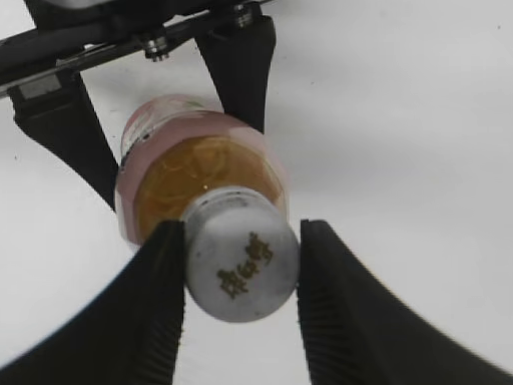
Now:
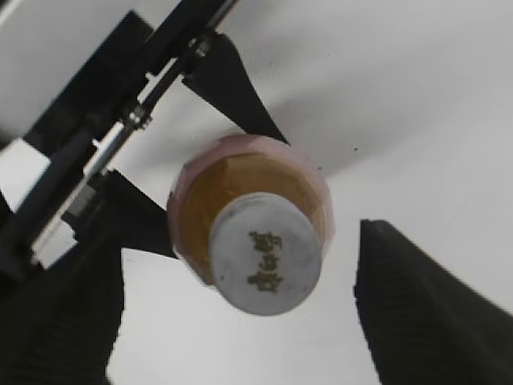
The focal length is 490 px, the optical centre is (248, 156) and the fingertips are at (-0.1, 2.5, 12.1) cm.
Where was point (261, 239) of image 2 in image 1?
[256, 244]
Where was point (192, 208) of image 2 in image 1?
[165, 171]
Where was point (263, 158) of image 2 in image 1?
[255, 155]
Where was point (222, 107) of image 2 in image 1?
[218, 79]
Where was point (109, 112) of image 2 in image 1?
[132, 28]
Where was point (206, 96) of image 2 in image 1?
[210, 61]
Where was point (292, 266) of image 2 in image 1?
[261, 286]
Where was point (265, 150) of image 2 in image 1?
[259, 147]
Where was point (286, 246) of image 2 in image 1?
[271, 265]
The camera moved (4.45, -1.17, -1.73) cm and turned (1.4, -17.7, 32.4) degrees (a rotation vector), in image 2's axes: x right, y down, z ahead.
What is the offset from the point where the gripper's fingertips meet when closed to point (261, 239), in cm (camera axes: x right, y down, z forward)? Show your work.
In image 1: (256, 244)
Lens distortion: small
With the camera's turn undone = (256, 244) rotated by (-1.4, 17.7, -32.4) degrees = (460, 199)
Parallax in x = 460 − 261 = 199 px
Pixels from centre = 460 − 248 = 212 px
Depth = (focal length × move right − pixels from centre × move ahead) / parallax = (490 × 4.45 − 212 × (-1.73)) / 199 = (2180.5 − (-366.76)) / 199 = 2547.26 / 199 = 12.8 cm
Right of the camera = (x − centre x) × depth / focal length = (261 − 248) × 12.8 / 490 = 0.3 cm
Down from the camera = (y − centre y) × depth / focal length = (239 − 156) × 12.8 / 490 = 2.2 cm
From the fingertips = (right, down, depth) − fingertips = (0.3, 2.2, 12.8) − (-0.1, 2.5, 12.1) = (0.4, -0.3, 0.7) cm
Is that point where the fingertips would close? maybe
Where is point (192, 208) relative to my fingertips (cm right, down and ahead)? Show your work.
In image 1: (165, 171)
Lens distortion: small
With the camera's turn undone = (165, 171) rotated by (-1.4, 17.7, -32.4) degrees = (334, 183)
Parallax in x = 334 − 192 = 142 px
Pixels from centre = 334 − 248 = 86 px
Depth = (focal length × move right − pixels from centre × move ahead) / parallax = (490 × 4.45 − 86 × (-1.73)) / 142 = (2180.5 − (-148.78)) / 142 = 2329.28 / 142 = 16.4 cm
Right of the camera = (x − centre x) × depth / focal length = (192 − 248) × 16.4 / 490 = -1.9 cm
Down from the camera = (y − centre y) × depth / focal length = (208 − 156) × 16.4 / 490 = 1.7 cm
From the fingertips = (right, down, depth) − fingertips = (-1.9, 1.7, 16.4) − (-0.1, 2.5, 12.1) = (-1.8, -0.8, 4.3) cm
Is that point where the fingertips would close? no
